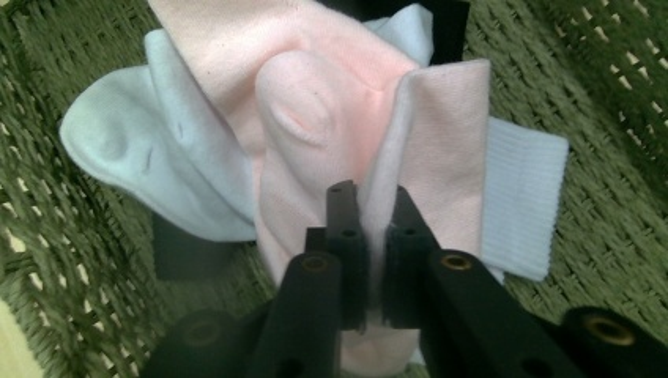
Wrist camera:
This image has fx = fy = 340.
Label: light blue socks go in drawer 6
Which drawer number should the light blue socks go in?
Drawer 6
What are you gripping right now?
I have a pale pink sock between my gripper fingers.
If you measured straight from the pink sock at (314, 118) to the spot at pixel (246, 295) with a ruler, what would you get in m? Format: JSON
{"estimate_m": 0.106}
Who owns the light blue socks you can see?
I can't tell from the photo who owns the light blue socks.
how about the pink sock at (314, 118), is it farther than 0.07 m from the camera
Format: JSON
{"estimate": true}
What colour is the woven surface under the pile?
The woven surface is dark green.
